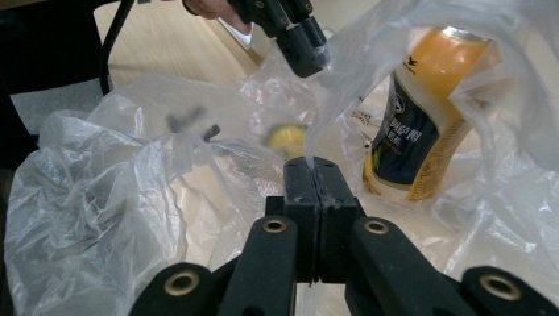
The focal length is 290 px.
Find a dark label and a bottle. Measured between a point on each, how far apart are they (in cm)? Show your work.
Dark label: pixel (406, 137), depth: about 18.0 cm
Bottle: pixel (423, 131), depth: about 16.9 cm
Difference across the image: about 0.6 cm
Depth difference = 18.0 - 16.9 = 1.1 cm
Total distance = sqrt(difference across the image^2 + depth difference^2) = sqrt(0.6^2 + 1.1^2) = 1.3 cm
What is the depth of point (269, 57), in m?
0.34
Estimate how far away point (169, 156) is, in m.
0.26
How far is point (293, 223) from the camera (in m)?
0.07
